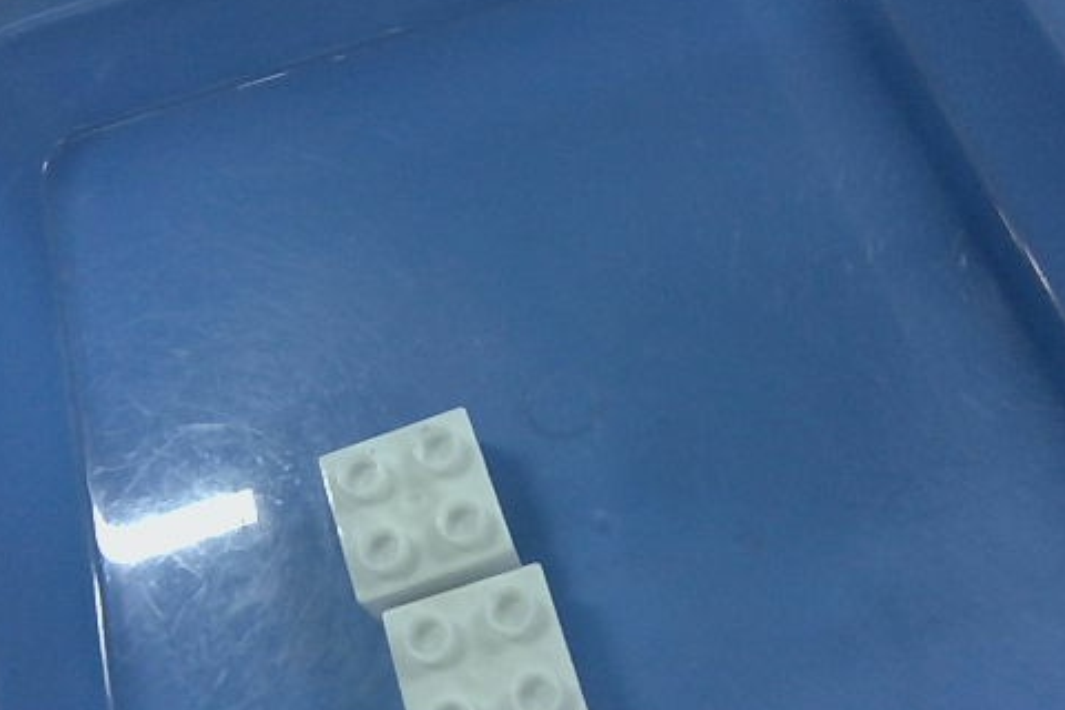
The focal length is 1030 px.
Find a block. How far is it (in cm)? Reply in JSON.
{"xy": [487, 675], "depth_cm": 19.0}
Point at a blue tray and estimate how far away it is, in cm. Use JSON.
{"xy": [773, 194], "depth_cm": 24.1}
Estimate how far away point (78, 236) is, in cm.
26.1
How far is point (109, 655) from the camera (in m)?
0.219
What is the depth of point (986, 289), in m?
0.226
